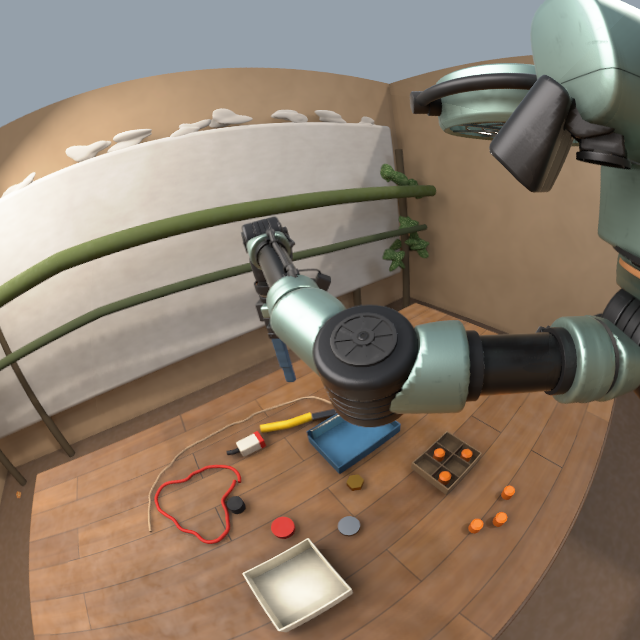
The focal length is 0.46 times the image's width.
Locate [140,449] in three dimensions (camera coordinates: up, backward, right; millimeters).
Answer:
(-355, -642, -492)

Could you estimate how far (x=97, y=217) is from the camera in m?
1.259

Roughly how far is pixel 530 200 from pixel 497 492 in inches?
82.78

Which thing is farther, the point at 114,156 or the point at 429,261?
the point at 429,261

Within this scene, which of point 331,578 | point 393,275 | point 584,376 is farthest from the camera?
point 393,275

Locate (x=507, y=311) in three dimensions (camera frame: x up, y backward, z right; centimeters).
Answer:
(7.3, -216.3, 161.7)

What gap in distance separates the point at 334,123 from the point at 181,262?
1531 mm

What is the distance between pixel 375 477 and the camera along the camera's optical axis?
0.533 m

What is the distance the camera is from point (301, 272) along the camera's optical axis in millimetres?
2174

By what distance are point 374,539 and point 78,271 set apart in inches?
73.44

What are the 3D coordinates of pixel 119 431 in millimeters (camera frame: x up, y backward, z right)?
(-834, -1717, -1500)

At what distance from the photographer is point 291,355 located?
94.96 inches

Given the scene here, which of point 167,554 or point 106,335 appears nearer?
point 167,554

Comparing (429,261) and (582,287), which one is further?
(429,261)

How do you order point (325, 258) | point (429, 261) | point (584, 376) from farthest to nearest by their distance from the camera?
point (429, 261) → point (325, 258) → point (584, 376)

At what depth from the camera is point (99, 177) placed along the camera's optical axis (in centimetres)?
118.4

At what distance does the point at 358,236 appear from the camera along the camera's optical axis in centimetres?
237.0

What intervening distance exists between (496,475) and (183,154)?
2.008 meters

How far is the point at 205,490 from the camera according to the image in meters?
0.534

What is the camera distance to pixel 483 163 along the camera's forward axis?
1835 millimetres

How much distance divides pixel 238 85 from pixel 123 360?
202.6cm

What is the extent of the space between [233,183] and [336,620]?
2009mm

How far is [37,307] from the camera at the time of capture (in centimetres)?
116.3
